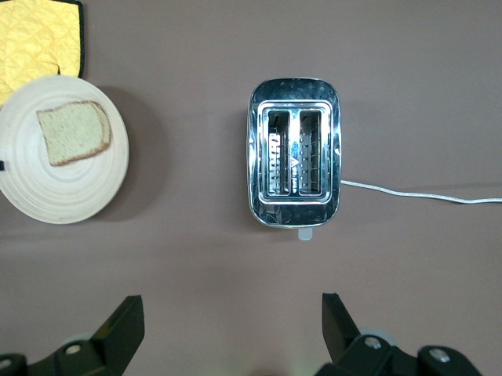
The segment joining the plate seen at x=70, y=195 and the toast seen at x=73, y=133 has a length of 13.7 centimetres.
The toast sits 65.0 centimetres from the camera.
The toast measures 14.5 centimetres across.
